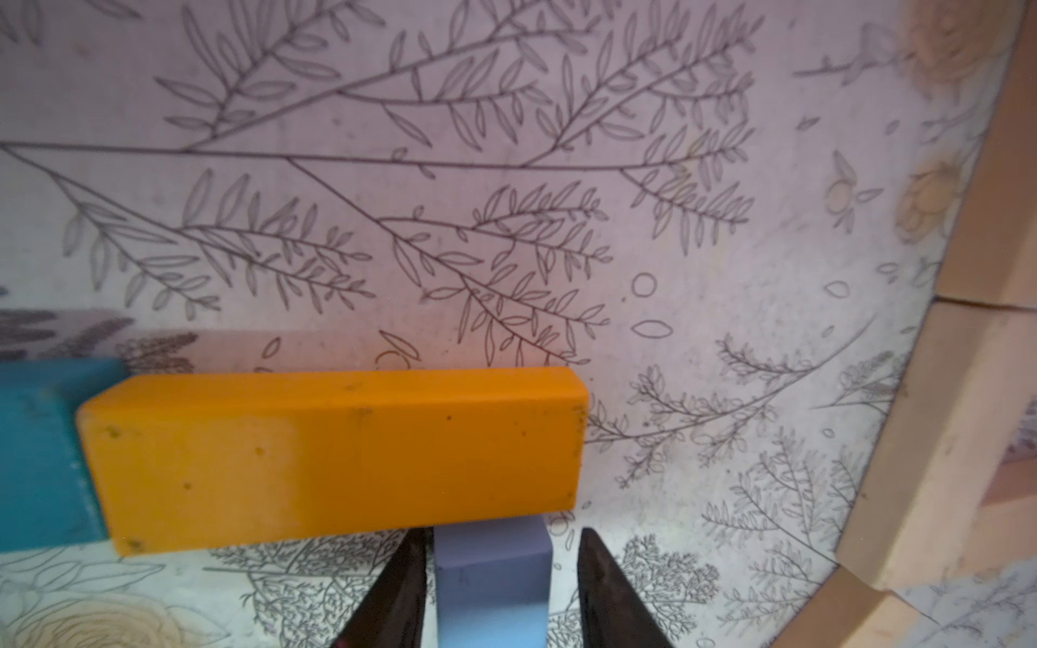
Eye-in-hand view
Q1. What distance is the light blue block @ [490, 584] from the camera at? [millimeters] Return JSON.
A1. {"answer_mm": 77}

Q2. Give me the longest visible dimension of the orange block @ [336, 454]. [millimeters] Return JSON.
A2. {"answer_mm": 89}

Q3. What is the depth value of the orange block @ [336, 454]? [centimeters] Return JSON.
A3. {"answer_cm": 6.8}

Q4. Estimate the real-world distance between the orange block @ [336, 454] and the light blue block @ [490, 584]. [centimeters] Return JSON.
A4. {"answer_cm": 4.1}

